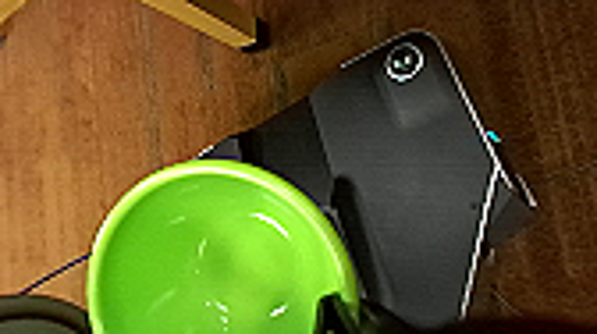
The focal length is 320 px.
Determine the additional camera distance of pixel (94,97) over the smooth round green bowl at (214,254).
Around 1.284 metres, I think.
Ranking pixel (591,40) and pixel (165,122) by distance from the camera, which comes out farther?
Pixel (165,122), by depth.
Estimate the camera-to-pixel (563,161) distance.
0.605 metres, roughly.
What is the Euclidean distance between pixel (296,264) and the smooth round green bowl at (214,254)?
Close to 0.043 metres.
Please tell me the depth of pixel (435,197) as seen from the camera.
0.446 metres, roughly.
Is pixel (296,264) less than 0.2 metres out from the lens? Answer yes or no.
Yes.
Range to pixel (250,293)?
I'd estimate 0.159 metres.
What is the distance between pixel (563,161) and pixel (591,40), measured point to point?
~0.225 metres
